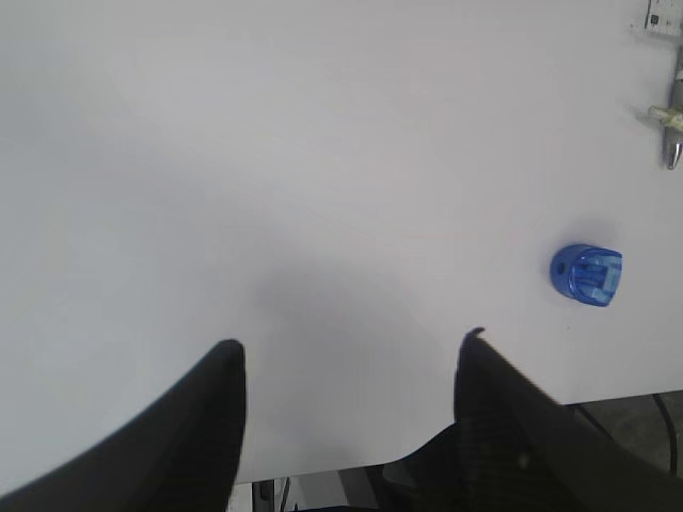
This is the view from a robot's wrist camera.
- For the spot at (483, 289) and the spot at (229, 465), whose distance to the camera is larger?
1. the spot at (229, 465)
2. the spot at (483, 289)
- 2.
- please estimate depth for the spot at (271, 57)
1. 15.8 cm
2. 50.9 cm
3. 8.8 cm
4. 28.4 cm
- 4.
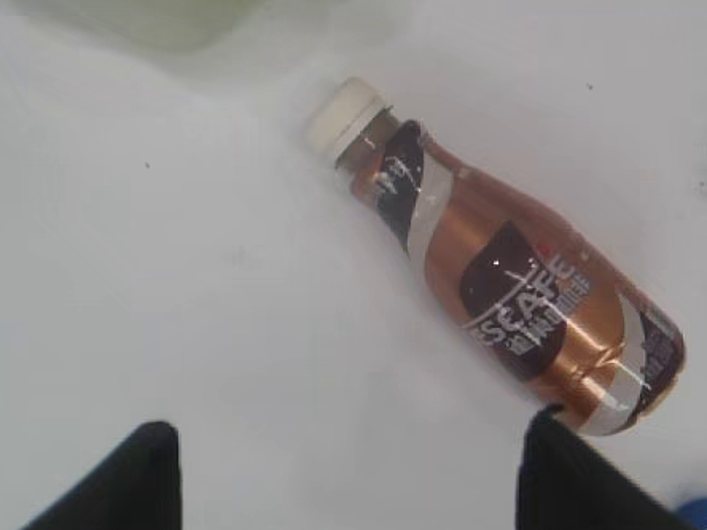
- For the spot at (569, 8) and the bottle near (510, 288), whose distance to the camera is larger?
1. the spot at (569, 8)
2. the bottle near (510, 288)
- 1.
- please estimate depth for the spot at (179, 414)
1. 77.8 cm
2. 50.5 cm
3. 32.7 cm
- 3.
